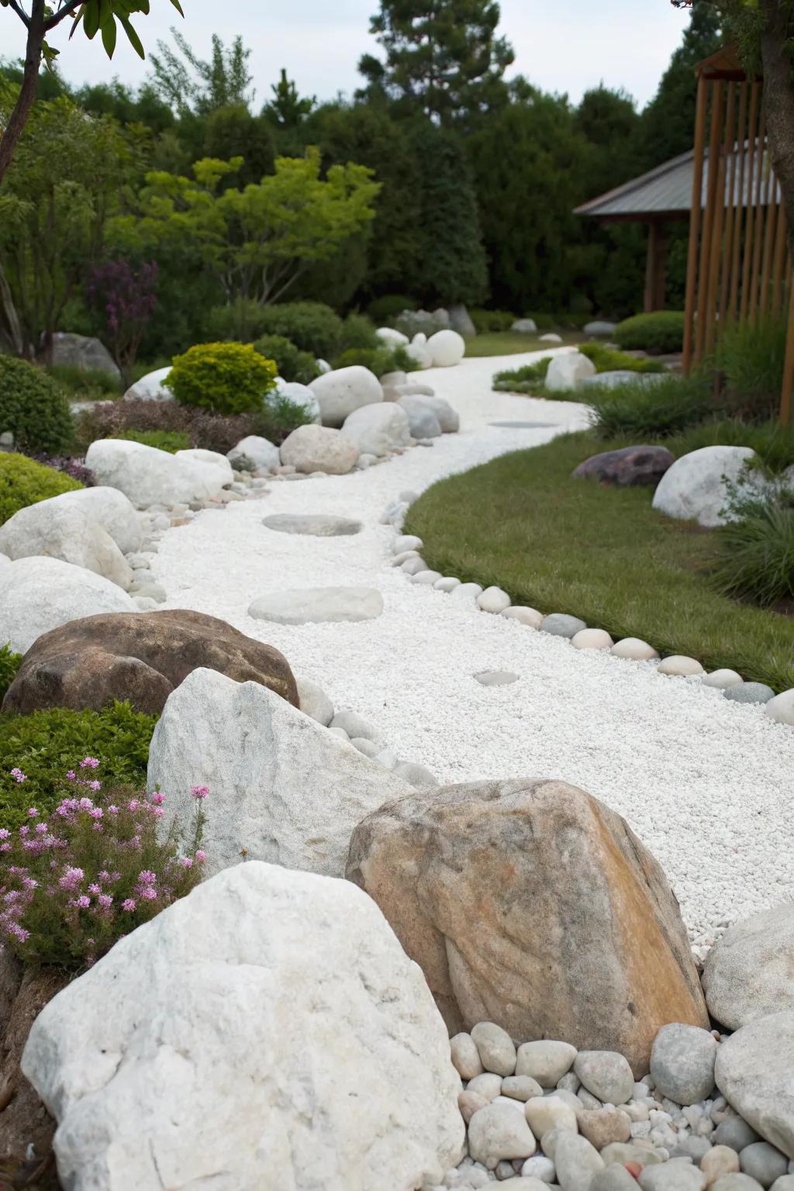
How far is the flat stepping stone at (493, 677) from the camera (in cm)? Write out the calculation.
Edge pixels: (473, 677), (519, 677)
Actual span ≈ 22.9 cm
Span in pixels = 519 − 473 = 46 px
Focal length ≈ 1100 px
Depth = focal length × actual span / span in pixels = 1100 × 22.9 / 46 = 547.6 cm
